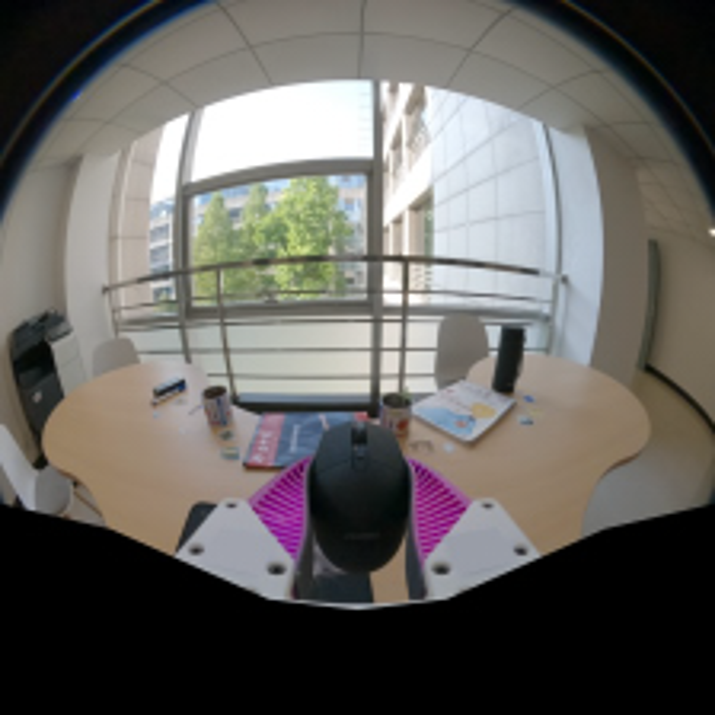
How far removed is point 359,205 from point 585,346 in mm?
1979

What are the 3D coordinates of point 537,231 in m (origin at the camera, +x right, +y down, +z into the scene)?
(1.643, -1.143, 1.961)

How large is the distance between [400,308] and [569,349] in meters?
1.453

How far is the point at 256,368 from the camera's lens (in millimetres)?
2023

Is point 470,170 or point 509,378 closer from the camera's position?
point 509,378

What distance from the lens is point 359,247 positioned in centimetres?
182.5

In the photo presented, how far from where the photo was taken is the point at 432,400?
2.454ft

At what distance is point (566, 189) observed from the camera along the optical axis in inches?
58.01

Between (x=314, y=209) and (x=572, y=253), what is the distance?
2.052 metres

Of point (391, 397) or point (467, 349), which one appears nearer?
point (391, 397)

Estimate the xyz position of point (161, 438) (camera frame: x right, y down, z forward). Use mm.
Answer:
(-493, 206, 546)

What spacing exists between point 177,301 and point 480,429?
2.209m

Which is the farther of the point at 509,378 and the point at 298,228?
the point at 298,228

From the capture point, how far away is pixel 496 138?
180.6 centimetres

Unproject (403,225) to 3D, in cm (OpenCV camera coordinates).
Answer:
(34.7, -99.6, 193.6)

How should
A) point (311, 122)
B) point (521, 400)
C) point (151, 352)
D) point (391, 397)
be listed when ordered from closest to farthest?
point (391, 397), point (521, 400), point (311, 122), point (151, 352)

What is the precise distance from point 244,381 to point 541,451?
2.038 meters

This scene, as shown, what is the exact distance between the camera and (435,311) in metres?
1.982

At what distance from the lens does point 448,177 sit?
6.505 ft

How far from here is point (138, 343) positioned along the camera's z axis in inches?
75.88

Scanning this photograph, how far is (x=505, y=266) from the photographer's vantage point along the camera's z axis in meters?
1.782

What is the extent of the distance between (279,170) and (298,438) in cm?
184.4

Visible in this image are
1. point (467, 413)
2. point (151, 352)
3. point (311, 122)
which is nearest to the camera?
point (467, 413)
